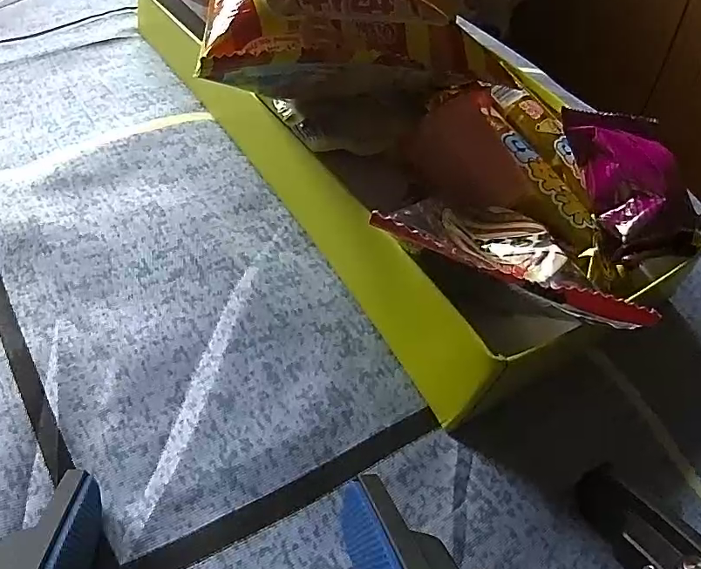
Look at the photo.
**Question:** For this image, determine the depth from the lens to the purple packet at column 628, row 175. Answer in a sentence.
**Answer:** From where the picture was taken, the purple packet at column 628, row 175 is about 18.1 cm away.

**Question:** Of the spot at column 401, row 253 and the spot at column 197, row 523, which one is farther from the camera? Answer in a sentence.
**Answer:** Of the spot at column 197, row 523 and the spot at column 401, row 253, the one sitting further away is the spot at column 401, row 253.

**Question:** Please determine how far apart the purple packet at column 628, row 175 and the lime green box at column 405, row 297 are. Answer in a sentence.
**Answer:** Going straight from the purple packet at column 628, row 175 to the lime green box at column 405, row 297 covers 11.0 cm.

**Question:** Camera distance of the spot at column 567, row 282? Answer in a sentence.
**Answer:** The distance from the camera to the spot at column 567, row 282 is 12.8 cm.

